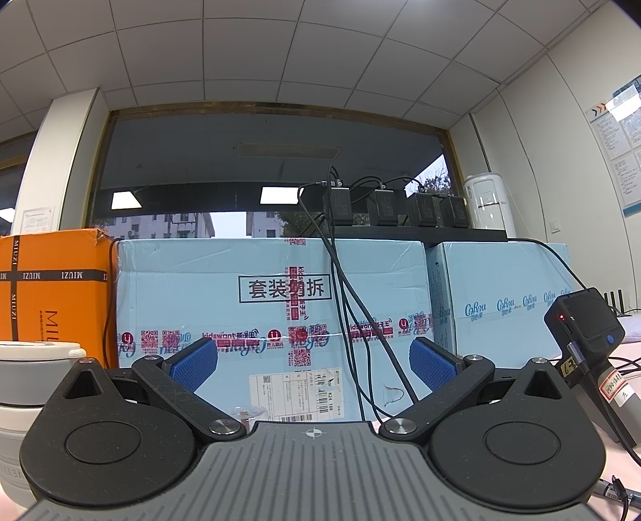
Question: Okay, point 309,120 versus point 278,63: which one's closer to the camera?
Answer: point 278,63

Question: I need the depth offset of point 125,216 relative to point 428,237, please. Answer in m. No need to be exact. Just the number.
Answer: 2.1

Question: I want to know how far point 102,57 is from the camera. Answer in m. No need to be exact. Just the number.
Answer: 1.4

